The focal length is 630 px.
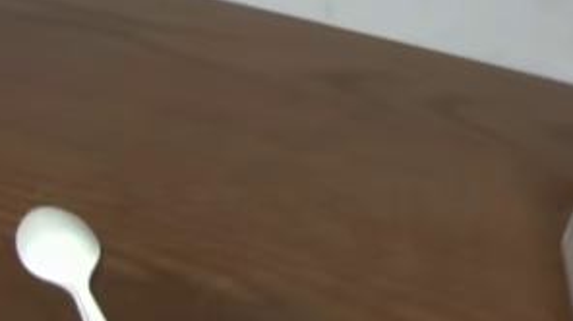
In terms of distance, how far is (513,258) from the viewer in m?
0.39

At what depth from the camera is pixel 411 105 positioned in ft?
1.73

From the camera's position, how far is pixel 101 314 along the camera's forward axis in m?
0.32

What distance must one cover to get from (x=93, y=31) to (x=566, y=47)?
1.401ft

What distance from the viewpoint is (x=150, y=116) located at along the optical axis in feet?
1.52

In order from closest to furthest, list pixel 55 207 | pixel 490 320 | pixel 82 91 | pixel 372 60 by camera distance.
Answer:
pixel 490 320, pixel 55 207, pixel 82 91, pixel 372 60

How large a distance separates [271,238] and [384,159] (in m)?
0.12

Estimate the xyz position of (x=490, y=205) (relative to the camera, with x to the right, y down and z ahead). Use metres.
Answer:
(0.146, 0.032, 0.433)

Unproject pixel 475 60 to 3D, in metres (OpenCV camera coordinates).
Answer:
(0.189, -0.099, 0.607)

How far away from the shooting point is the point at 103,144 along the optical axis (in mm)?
432

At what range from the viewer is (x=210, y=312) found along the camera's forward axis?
33.4cm

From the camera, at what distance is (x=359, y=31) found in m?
0.61

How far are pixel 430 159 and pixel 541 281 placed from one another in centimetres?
12.9

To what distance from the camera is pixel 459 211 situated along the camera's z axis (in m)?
0.42

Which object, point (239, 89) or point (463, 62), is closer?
point (239, 89)

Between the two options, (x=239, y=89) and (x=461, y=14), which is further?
(x=461, y=14)

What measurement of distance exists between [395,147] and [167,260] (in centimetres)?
19.8

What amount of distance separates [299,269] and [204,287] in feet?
0.18

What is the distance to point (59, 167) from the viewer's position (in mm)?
408

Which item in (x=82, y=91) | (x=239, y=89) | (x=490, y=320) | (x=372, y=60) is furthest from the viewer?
(x=372, y=60)

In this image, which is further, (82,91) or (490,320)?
(82,91)

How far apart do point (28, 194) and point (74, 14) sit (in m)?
0.23

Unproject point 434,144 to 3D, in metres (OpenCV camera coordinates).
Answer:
(0.118, -0.013, 0.486)
